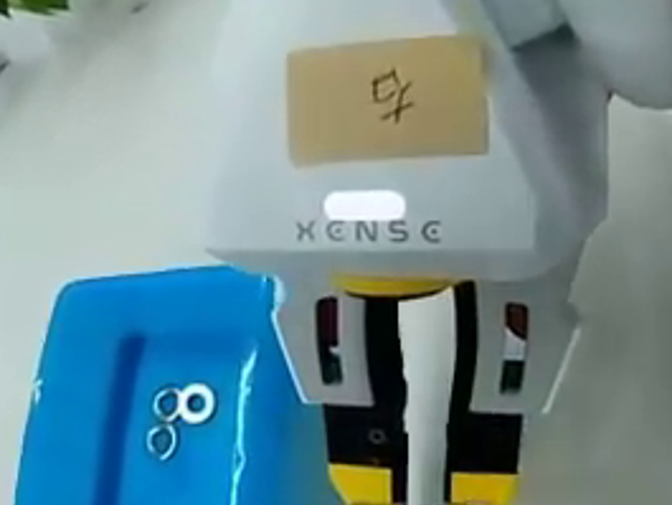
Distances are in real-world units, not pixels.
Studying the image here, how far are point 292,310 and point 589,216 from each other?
0.10 m

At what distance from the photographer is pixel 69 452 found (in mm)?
230

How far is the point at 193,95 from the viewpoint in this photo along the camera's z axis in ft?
1.34

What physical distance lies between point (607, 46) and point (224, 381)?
23.7 cm

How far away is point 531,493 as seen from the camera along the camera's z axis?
0.20 metres

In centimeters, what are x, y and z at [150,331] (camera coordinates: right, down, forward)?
(-10.1, 4.1, 27.6)

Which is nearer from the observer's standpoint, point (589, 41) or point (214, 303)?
point (589, 41)

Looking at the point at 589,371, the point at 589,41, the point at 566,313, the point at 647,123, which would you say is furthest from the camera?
the point at 647,123

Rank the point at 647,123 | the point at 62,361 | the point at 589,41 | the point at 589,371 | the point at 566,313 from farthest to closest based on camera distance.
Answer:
1. the point at 647,123
2. the point at 62,361
3. the point at 589,371
4. the point at 566,313
5. the point at 589,41

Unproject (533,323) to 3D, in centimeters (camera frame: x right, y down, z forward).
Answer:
(5.3, 1.9, 13.6)

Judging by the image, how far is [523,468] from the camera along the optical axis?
201mm

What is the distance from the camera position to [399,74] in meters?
0.06

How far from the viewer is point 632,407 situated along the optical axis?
0.659 feet

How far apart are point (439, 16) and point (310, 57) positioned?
0.057 feet

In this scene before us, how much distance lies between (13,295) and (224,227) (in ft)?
1.15

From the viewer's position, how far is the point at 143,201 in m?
0.35

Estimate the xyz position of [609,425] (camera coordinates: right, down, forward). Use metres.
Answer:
(0.116, 0.075, 0.200)

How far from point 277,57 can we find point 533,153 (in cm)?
3.6

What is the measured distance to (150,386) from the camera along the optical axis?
26.8 centimetres

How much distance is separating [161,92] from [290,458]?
0.32m

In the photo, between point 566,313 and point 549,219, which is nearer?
point 549,219

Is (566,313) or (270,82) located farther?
(566,313)

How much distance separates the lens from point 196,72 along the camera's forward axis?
427mm
